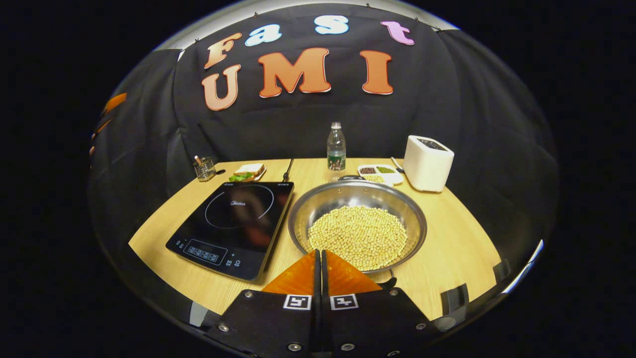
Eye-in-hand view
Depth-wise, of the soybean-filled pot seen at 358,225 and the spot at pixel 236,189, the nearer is the soybean-filled pot seen at 358,225.
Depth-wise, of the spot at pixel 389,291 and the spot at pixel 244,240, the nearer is the spot at pixel 389,291.
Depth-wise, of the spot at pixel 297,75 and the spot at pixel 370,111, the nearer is the spot at pixel 297,75.
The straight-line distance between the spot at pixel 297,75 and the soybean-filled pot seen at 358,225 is 72.0 centimeters.
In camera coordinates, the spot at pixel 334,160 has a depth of 46.3 centimeters.
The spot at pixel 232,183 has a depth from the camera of 43.1 centimeters.
